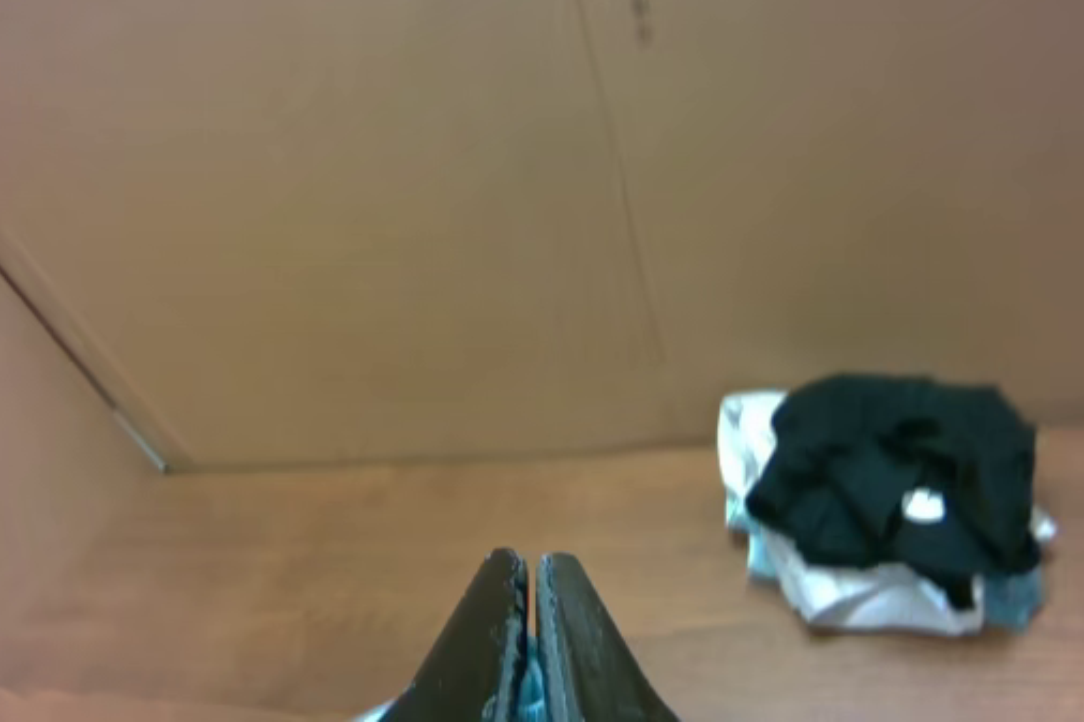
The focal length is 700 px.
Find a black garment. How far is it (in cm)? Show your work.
Location: (885, 435)
Edges: (883, 562), (936, 383)
Size in pixels = sqrt((936 - 883)**2 + (562 - 383)**2) = 187 px
Real size ~ 17.5 cm
Distance = focal length * real size / size in pixels = 700 * 17.5 / 187 = 65.5 cm
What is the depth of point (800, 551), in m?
0.649
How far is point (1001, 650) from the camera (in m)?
0.605
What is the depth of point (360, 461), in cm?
107.3
